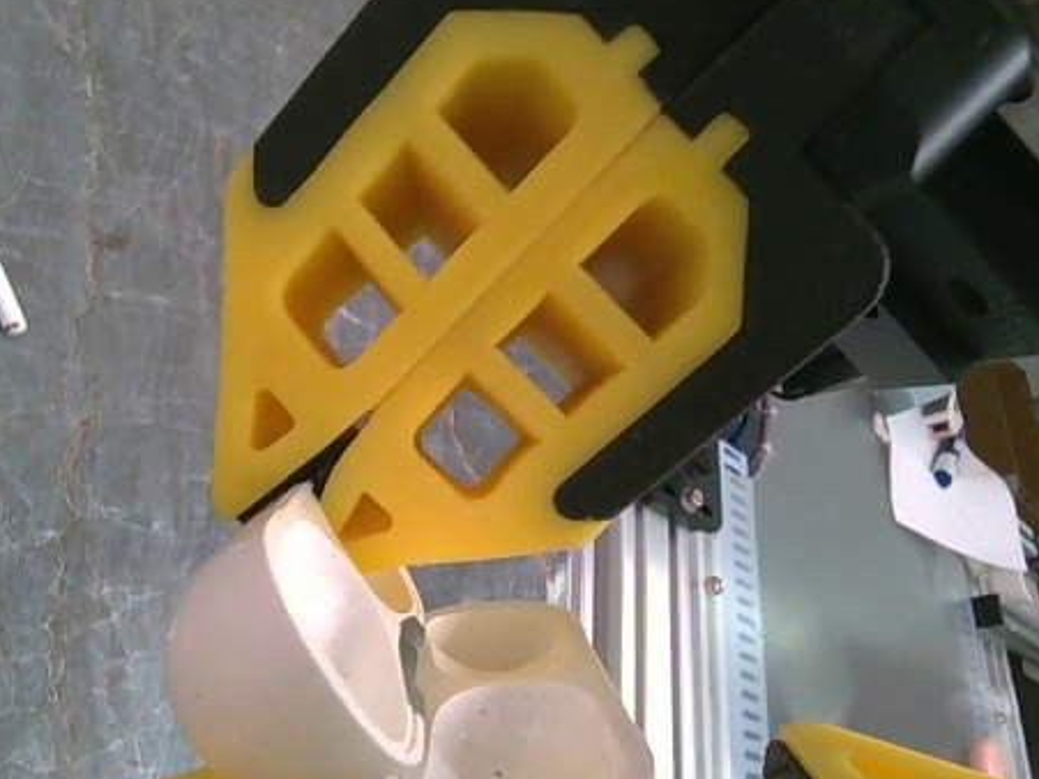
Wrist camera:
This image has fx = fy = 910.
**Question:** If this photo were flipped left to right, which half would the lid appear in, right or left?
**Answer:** right

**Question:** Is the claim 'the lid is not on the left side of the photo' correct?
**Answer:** no

